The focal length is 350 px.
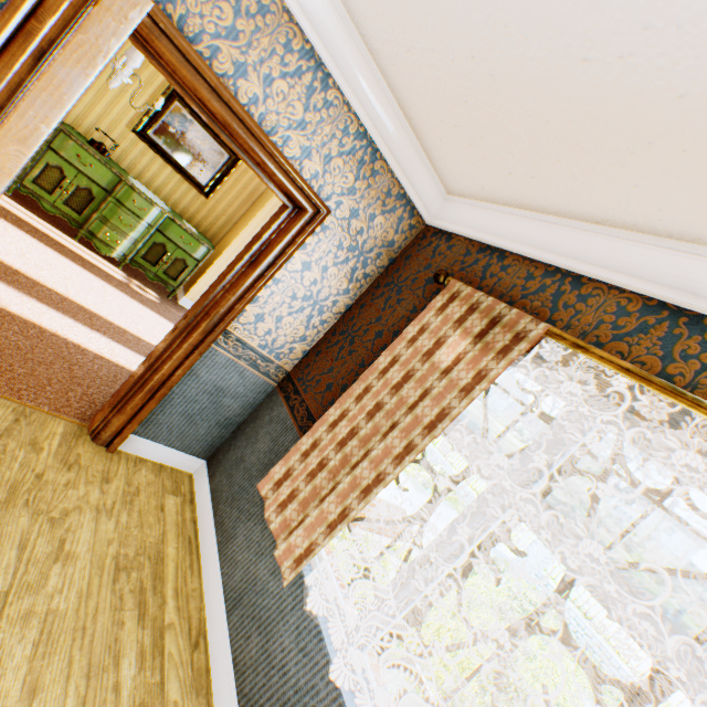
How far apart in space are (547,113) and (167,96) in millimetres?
6281

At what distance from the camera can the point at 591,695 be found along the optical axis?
8.02 meters

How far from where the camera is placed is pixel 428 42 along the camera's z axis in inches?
67.0

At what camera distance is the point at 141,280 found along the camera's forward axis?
237 inches

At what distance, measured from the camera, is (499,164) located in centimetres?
201

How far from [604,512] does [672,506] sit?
8725 millimetres

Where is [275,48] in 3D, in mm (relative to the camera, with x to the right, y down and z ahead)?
(-443, -1737, 2010)

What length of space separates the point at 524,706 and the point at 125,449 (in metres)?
5.99

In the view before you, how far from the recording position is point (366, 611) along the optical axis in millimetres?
1752

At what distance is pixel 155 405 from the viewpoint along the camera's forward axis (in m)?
2.65

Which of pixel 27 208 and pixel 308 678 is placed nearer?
pixel 308 678

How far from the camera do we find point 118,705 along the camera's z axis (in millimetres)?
1600

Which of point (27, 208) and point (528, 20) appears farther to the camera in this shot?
point (27, 208)

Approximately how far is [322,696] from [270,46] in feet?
10.9

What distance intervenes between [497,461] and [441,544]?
0.49 metres

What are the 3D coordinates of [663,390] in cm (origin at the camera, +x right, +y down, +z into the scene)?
(114, 14, 130)

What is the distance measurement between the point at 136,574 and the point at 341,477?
1372 mm

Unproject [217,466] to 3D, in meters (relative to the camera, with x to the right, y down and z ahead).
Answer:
(-1.17, 0.97, 3.02)

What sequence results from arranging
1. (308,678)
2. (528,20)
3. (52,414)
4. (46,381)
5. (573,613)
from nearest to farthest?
(528,20), (308,678), (52,414), (46,381), (573,613)

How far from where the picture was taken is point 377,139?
2.44 m

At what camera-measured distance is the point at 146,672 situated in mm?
1772

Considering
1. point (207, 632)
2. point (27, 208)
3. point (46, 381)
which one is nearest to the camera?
point (207, 632)
